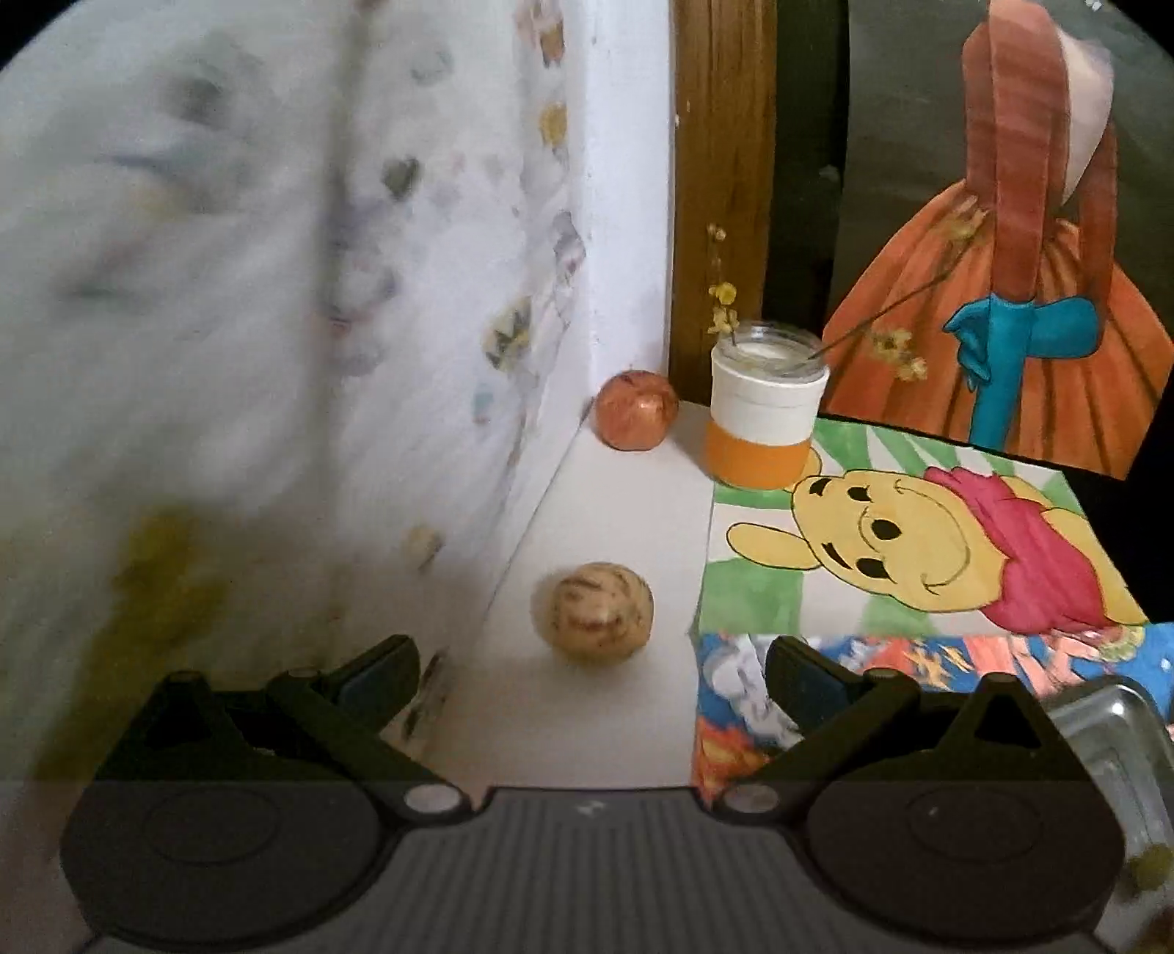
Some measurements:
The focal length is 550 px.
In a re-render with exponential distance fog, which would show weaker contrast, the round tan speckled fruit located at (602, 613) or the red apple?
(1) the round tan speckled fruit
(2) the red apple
2

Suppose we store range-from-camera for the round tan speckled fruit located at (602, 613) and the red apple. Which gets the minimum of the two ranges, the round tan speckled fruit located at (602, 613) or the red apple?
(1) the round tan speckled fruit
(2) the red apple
1

